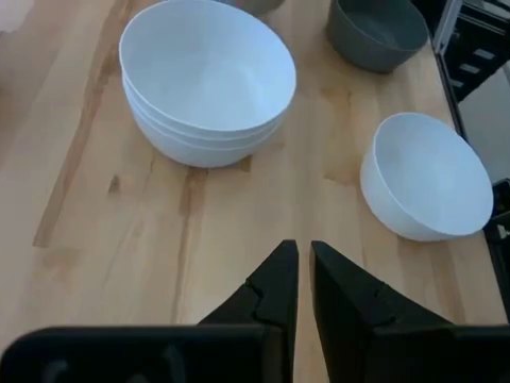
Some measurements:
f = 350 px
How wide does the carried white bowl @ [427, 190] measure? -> 15.1 centimetres
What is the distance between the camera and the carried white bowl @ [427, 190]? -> 44.2 centimetres
